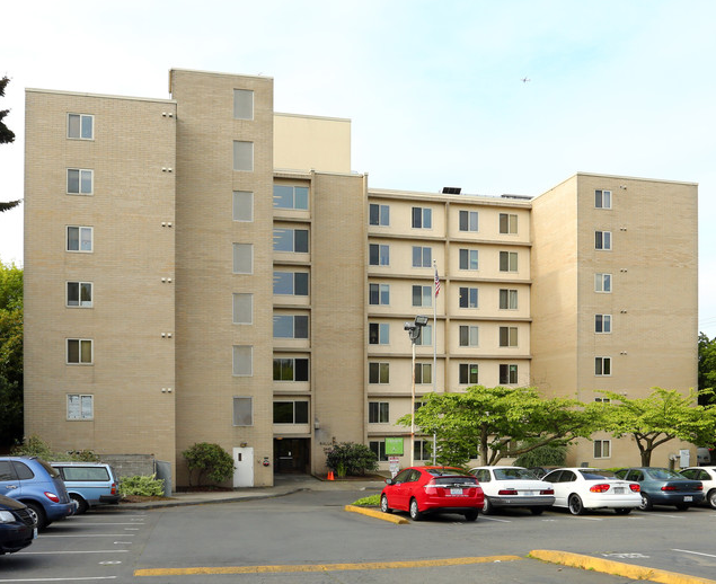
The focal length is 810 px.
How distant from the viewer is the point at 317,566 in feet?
42.5

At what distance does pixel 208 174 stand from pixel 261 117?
169 inches

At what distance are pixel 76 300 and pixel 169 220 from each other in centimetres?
599

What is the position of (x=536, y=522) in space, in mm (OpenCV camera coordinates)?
(4853, 6280, 21828)

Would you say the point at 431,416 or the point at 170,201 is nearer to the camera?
the point at 431,416

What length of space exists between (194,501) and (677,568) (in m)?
25.2

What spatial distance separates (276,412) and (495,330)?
15907 millimetres

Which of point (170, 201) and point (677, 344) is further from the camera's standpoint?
point (677, 344)

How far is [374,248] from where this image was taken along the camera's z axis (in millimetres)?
53491

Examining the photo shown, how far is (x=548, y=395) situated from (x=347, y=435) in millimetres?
13368

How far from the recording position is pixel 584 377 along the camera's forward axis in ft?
160

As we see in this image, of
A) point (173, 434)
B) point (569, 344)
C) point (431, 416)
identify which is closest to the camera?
point (431, 416)

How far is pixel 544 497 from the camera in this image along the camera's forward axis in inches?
948

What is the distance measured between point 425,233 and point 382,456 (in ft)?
49.0

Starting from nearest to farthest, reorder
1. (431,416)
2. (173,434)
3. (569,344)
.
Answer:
1. (431,416)
2. (173,434)
3. (569,344)

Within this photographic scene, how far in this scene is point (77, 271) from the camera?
130ft

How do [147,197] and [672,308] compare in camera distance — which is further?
[672,308]

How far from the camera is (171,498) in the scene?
3516 centimetres

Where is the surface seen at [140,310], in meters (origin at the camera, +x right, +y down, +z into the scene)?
(-10.75, 0.93, 40.13)

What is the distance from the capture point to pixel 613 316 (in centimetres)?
5003

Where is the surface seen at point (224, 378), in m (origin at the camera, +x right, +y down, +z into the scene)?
(-7.06, 4.58, 42.95)

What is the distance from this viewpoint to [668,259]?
51702 mm

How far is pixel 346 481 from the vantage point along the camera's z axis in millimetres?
46984
